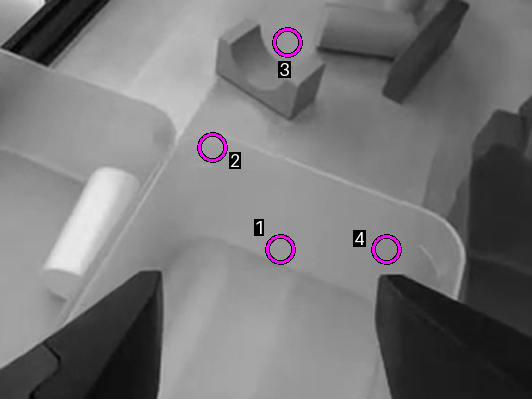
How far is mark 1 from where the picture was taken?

29.4 cm

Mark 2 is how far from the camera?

25.9 cm

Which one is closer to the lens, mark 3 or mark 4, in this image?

mark 4

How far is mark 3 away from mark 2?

17.7 cm

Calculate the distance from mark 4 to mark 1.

5.2 cm

